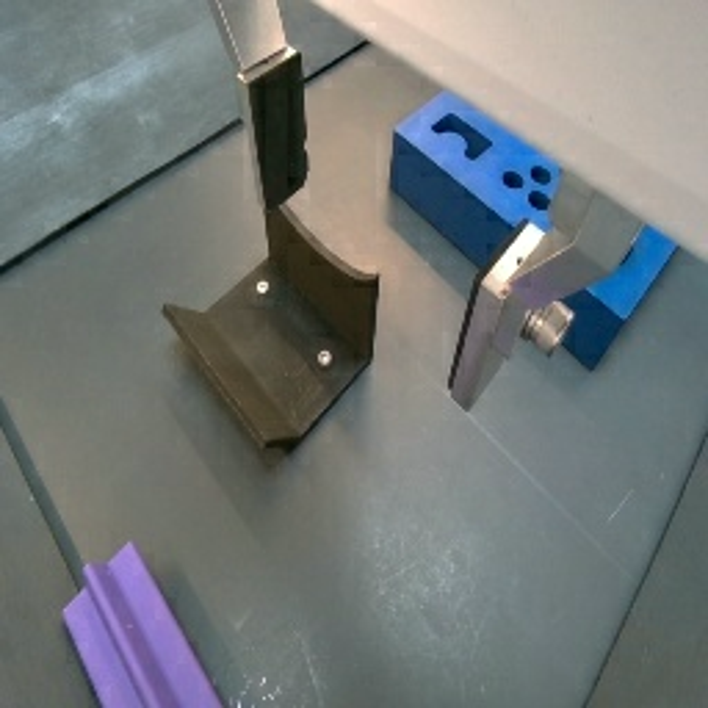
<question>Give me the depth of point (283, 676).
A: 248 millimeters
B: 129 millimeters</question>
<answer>A: 248 millimeters</answer>
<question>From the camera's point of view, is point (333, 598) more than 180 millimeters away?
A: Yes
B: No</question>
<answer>A: Yes</answer>
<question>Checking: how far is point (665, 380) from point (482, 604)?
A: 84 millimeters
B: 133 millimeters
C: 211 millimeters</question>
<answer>C: 211 millimeters</answer>
